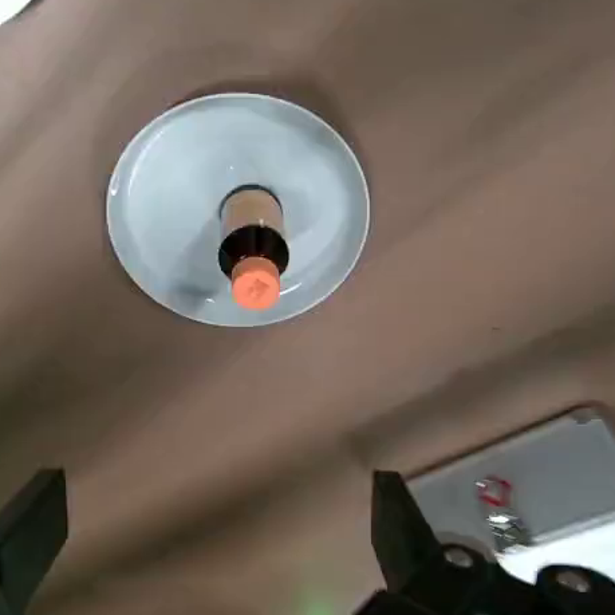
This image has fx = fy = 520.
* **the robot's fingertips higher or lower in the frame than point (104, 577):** Higher.
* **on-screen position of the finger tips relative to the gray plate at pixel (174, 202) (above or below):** Below.
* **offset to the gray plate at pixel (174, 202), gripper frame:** Left: 4.9 centimetres, up: 9.9 centimetres and forward: 22.6 centimetres.
